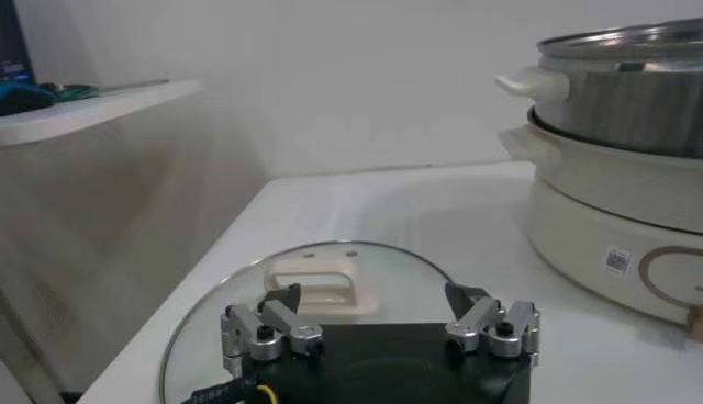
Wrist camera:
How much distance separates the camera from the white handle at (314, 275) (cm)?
around 32 cm
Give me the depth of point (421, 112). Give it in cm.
around 66 cm
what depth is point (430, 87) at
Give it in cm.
around 64 cm
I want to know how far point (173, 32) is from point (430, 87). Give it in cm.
around 47 cm
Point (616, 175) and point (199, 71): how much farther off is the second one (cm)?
around 39 cm
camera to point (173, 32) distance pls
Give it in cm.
around 64 cm
